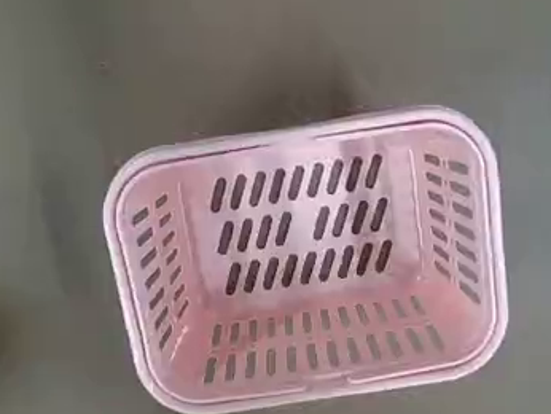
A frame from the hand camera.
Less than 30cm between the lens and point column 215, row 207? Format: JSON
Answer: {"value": false}
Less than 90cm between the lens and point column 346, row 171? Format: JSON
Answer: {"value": true}
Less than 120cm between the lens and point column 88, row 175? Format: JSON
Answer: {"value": true}
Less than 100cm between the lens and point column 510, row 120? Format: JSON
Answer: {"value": true}
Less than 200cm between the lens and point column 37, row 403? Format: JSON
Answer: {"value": true}
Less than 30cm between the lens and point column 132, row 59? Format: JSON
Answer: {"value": false}
